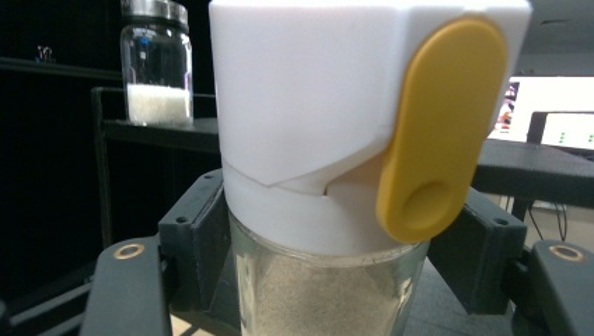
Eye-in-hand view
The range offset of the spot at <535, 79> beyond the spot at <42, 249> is 49.2 centimeters.
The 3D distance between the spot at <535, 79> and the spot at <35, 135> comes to 210.5 centimeters.
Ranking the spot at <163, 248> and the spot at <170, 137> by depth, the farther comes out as the spot at <170, 137>.
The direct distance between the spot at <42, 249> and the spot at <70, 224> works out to 10.8 centimeters.
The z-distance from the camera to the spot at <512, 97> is 152.8 centimeters.
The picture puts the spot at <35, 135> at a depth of 94.4 centimeters.
